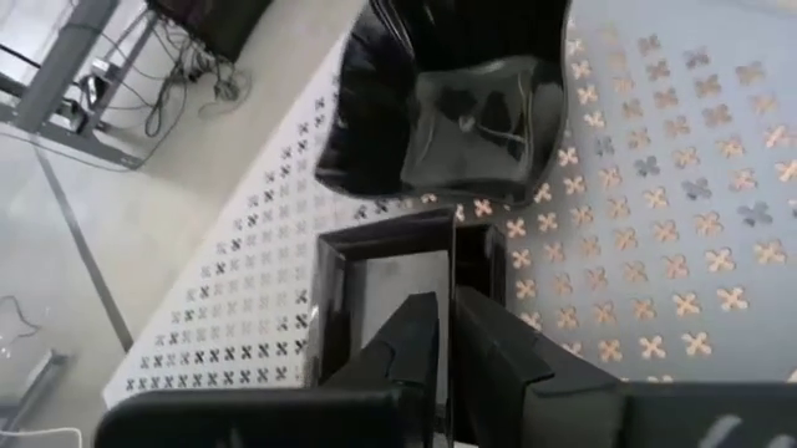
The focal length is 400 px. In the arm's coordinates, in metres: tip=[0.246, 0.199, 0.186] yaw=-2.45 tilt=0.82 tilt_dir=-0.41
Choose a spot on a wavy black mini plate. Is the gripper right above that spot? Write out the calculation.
Wavy black mini plate: pixel (455, 105)
Going straight down, the gripper lands at: (480, 317)
Error right in the image ≈ -0.004 m
Error up in the image ≈ 0.091 m
Image right, in the arm's axes = (cos(yaw), sin(yaw)) = (cos(-2.45), sin(-2.45)) = (-0.770, -0.638)
Image up, in the arm's axes = (-sin(yaw), cos(yaw)) = (0.638, -0.770)
Move = error right × image right + error up × image up = -0.004 × (-0.770, -0.638) + 0.091 × (0.638, -0.770) = (0.061, -0.068) m
Goal = tip + move = (0.246, 0.199) + (0.061, -0.068) = (0.307, 0.131) m
Length of the move = √(0.061² + (-0.068)²) = 0.091 m
Lined up (within 0.02 m)? 0.091 ≥ 0.02, so no
